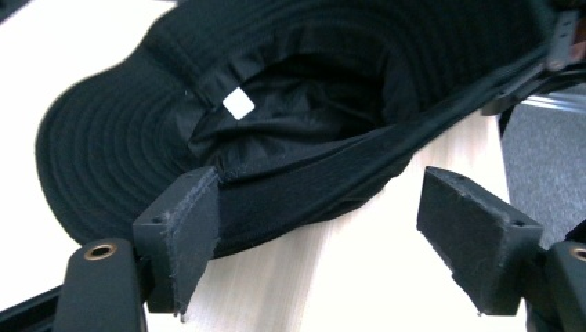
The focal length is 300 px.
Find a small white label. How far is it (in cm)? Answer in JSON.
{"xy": [237, 104], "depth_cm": 28.1}
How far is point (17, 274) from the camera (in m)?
0.217
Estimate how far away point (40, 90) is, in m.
0.319
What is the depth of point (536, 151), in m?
1.065
